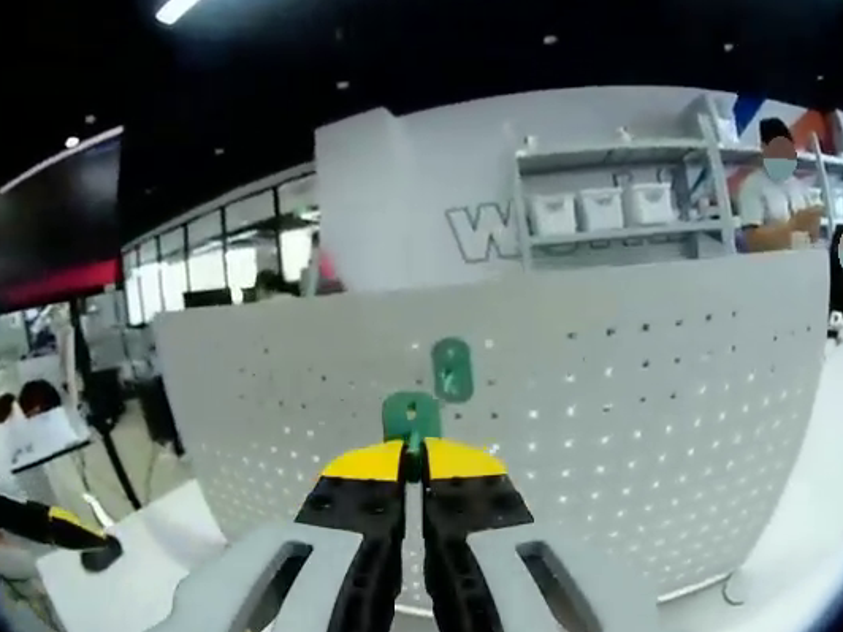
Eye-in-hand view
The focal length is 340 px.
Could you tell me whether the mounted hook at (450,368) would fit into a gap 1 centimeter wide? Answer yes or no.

no

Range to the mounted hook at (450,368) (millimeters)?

about 214 millimeters

